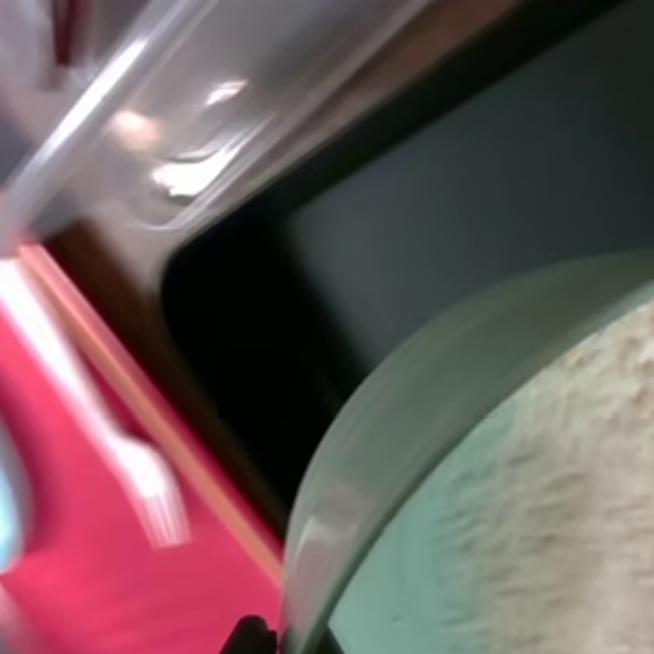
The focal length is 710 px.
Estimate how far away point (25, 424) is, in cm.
35.0
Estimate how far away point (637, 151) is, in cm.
16.1
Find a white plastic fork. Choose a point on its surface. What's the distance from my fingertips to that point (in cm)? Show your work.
Where the fingertips would meet: pixel (279, 650), depth ≈ 9.5 cm
White plastic fork: pixel (144, 471), depth ≈ 31.0 cm
Forward = object depth − fingertip depth = 31.0 − 9.5 = 21.5 cm
Right of the fingertips ≈ -5.9 cm
Down from the fingertips ≈ 0.1 cm
Distance = √(forward² + right² + down²) = √(21.5² + (-5.9)² + 0.1²) = 22.3 cm
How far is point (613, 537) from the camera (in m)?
0.13
